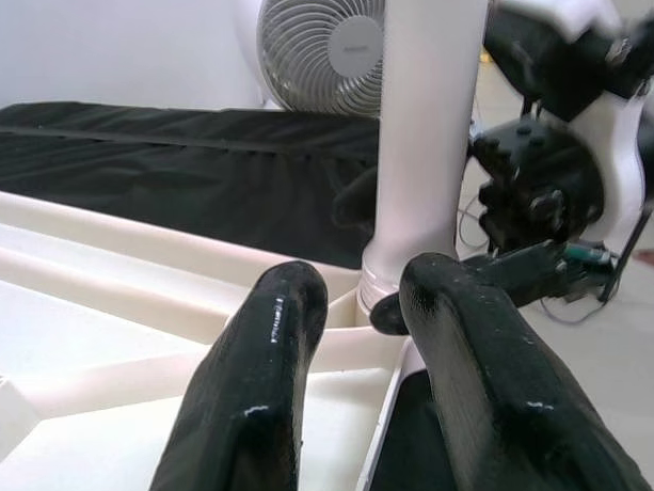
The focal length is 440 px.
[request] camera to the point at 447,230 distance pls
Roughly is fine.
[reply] It's about 20 centimeters away.
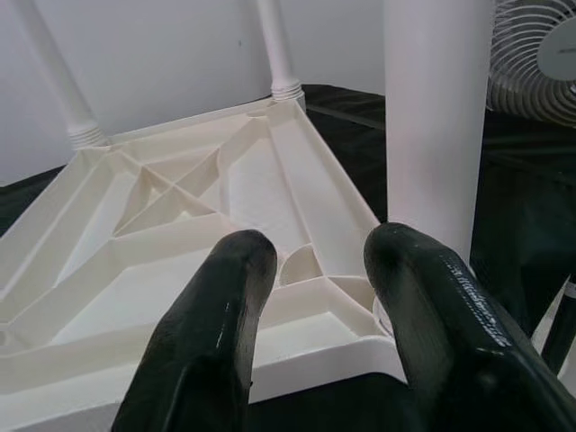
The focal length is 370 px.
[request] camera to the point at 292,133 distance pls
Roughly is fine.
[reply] It's about 41 centimeters away.
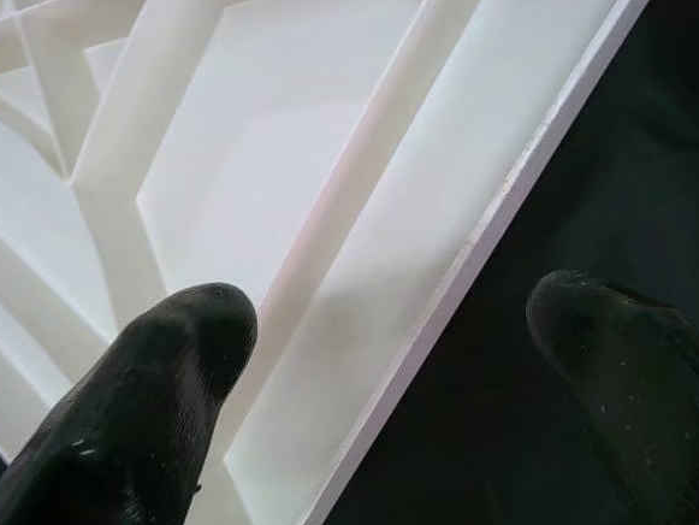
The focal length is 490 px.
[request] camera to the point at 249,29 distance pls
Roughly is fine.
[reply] It's about 18 centimeters away.
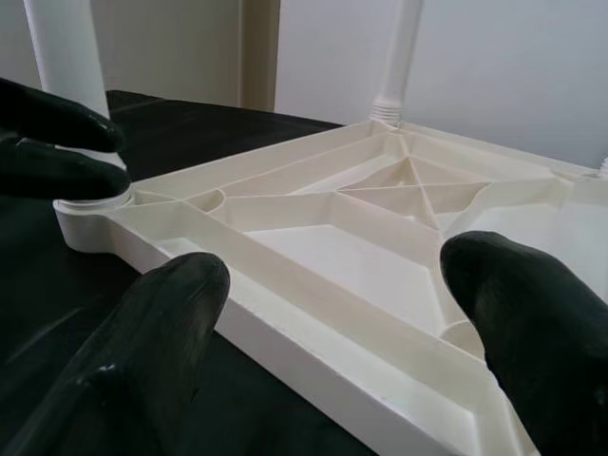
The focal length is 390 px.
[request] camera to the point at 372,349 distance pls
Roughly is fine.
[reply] It's about 18 centimeters away.
